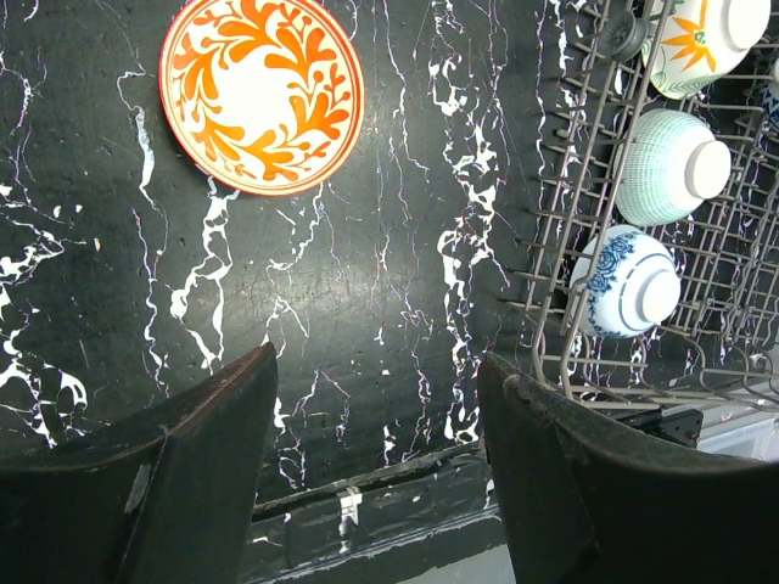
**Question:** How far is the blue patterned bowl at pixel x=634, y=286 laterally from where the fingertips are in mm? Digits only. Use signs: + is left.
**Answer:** -231

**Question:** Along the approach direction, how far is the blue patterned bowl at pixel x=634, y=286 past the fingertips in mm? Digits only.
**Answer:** 204

